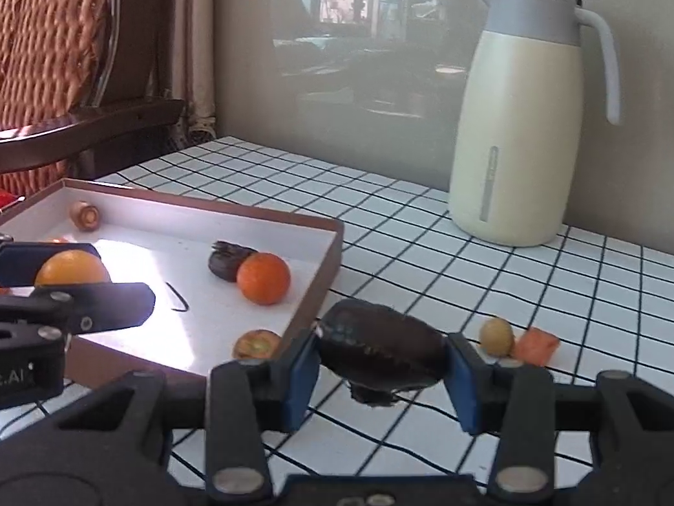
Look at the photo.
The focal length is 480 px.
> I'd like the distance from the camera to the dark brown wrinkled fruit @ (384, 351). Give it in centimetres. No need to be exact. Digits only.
13
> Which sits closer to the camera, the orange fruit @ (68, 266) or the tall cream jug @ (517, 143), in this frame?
orange fruit
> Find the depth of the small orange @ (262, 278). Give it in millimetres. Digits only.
356
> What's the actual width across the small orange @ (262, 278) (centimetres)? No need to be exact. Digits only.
4
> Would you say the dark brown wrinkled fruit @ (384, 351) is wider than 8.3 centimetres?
Nope
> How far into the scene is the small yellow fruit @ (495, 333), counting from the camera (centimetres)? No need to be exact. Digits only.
33
